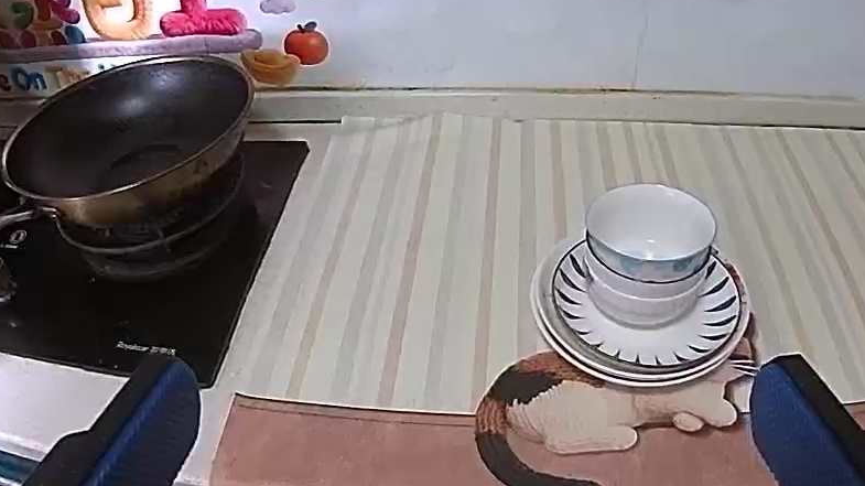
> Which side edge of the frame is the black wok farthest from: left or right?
right
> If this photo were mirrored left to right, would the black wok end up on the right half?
yes
